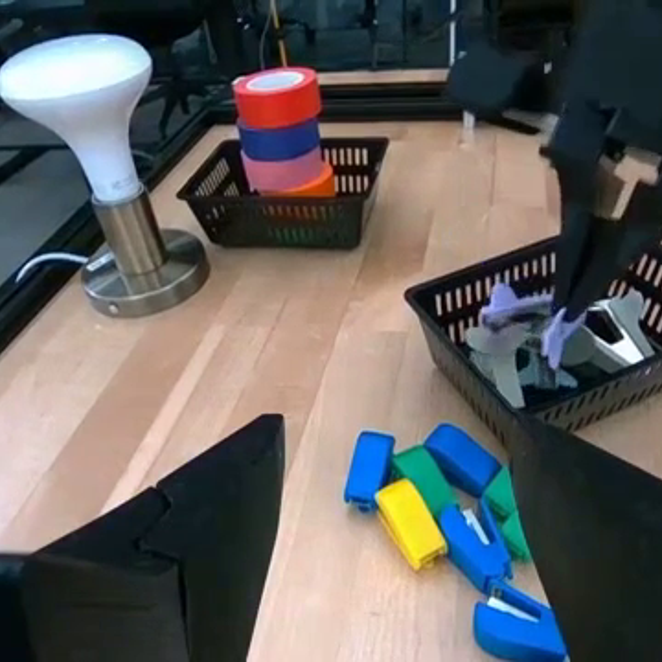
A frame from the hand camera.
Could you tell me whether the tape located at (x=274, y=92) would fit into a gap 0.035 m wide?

nope

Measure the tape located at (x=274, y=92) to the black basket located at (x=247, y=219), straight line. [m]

about 0.102 m

